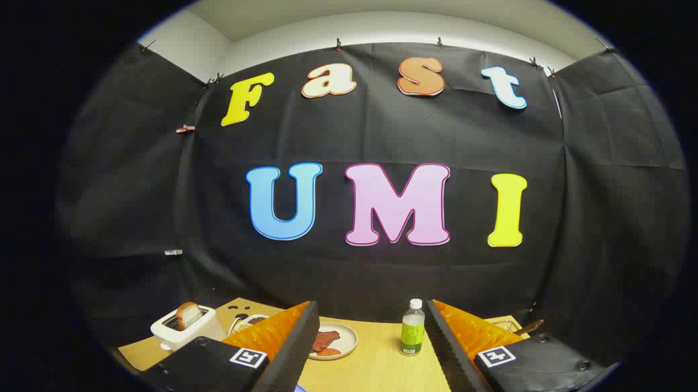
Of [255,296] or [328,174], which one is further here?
[255,296]

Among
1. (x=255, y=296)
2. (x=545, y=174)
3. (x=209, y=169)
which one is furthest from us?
(x=209, y=169)

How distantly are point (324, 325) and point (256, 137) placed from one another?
88.6 cm

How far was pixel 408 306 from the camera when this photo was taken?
0.68m

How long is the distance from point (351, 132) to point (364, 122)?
0.206 feet

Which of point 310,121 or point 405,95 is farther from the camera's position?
point 310,121

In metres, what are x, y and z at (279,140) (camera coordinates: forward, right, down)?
(0.840, -0.285, -0.263)

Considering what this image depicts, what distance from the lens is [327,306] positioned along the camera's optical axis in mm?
748

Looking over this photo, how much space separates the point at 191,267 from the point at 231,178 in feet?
1.97

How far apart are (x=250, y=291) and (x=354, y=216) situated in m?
0.65

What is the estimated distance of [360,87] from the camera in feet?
2.54

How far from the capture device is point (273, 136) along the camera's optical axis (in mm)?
850

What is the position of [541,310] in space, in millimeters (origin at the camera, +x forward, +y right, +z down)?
(517, 790, 530)

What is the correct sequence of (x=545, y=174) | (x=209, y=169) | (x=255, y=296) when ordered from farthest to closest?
(x=209, y=169)
(x=255, y=296)
(x=545, y=174)

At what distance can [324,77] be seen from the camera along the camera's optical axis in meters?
0.82

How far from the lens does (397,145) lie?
72.3 cm

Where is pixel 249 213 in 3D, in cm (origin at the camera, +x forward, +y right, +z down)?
(85.5, -42.0, 7.2)

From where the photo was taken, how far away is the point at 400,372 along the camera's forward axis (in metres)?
0.36

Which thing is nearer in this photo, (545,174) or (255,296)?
(545,174)

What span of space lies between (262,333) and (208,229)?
1.06 meters

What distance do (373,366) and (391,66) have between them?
118.5cm

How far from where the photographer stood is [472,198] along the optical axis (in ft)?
2.14

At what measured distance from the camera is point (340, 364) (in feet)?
1.34
